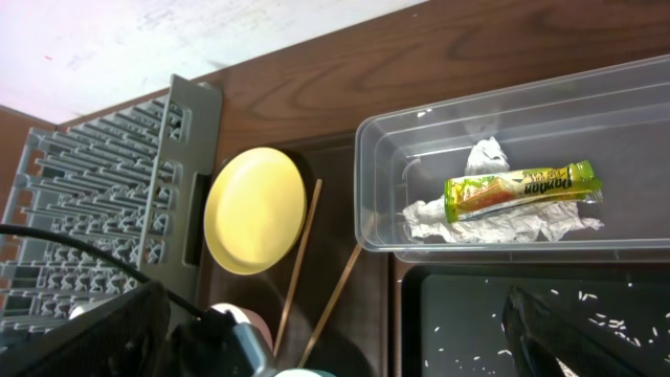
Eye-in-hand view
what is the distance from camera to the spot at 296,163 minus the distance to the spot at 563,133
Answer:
The spot at 296,163 sits 0.155 m further back.
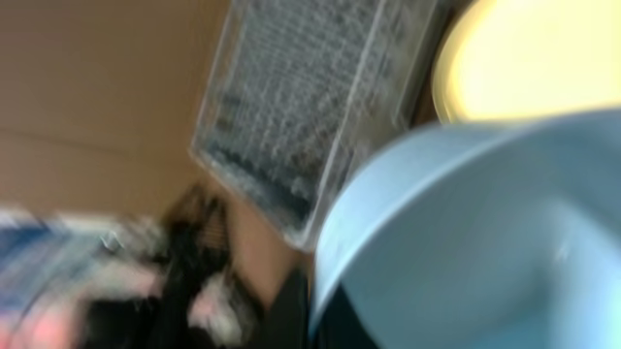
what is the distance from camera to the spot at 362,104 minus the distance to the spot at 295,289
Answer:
The spot at 362,104 sits 0.259 m further back.
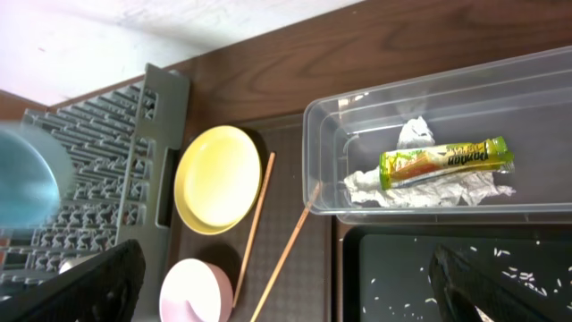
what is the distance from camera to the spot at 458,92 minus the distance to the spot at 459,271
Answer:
The spot at 458,92 sits 0.243 m further back.
